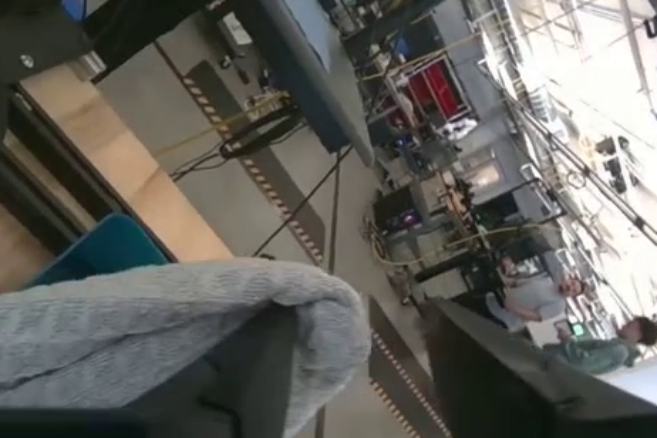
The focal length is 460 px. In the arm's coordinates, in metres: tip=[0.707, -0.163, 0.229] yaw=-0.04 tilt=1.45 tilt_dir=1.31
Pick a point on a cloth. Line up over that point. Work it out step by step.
Cloth: at (322, 324)
Going straight down, the gripper lands at: (360, 312)
Error right in the image ≈ -0.007 m
Error up in the image ≈ -0.006 m
Image right, in the arm's axes = (cos(yaw), sin(yaw)) = (cos(-0.04), sin(-0.04)) = (0.999, -0.040)
Image up, in the arm's axes = (-sin(yaw), cos(yaw)) = (0.040, 0.999)
Move = error right × image right + error up × image up = -0.007 × (0.999, -0.040) + (-0.006) × (0.040, 0.999) = (-0.007, -0.006) m
Goal = tip + move = (0.707, -0.163) + (-0.007, -0.006) = (0.700, -0.169) m
Distance to move = √((-0.007)² + (-0.006)²) = 0.009 m
Lined up before the move (within 0.02 m)? 0.009 < 0.02, so yes
